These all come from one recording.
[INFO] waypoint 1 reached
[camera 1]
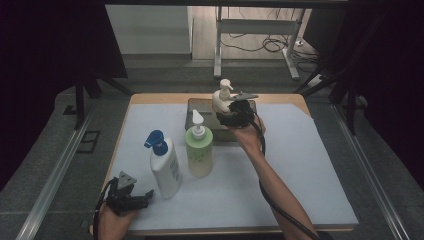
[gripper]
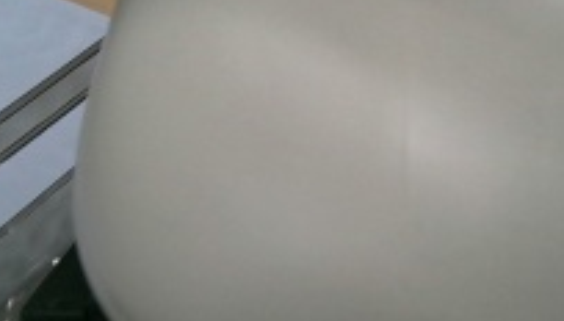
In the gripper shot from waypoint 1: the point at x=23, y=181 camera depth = 0.280 metres
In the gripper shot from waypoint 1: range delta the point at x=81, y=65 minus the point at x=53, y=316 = 0.149 metres
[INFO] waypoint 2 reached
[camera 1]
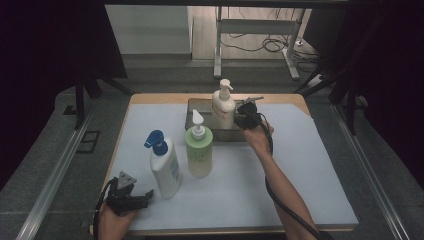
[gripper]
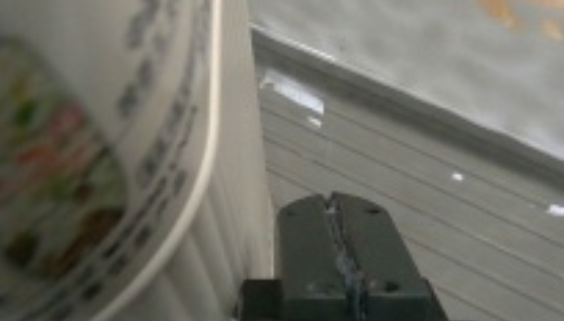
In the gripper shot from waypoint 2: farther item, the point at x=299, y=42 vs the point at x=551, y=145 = the point at x=299, y=42
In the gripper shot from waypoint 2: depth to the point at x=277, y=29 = 0.223 metres
